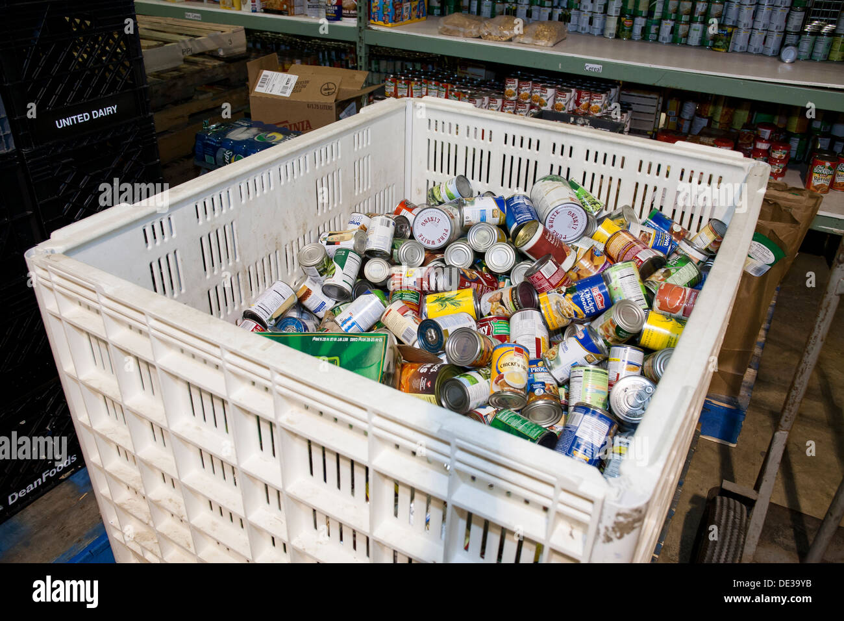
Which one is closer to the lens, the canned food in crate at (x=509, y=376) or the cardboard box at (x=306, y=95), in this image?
canned food in crate
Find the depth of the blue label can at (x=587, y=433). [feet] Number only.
4.4
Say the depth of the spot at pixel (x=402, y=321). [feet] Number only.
5.7
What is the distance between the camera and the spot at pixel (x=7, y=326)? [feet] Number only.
5.5
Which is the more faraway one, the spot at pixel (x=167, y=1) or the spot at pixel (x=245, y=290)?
spot at pixel (x=167, y=1)
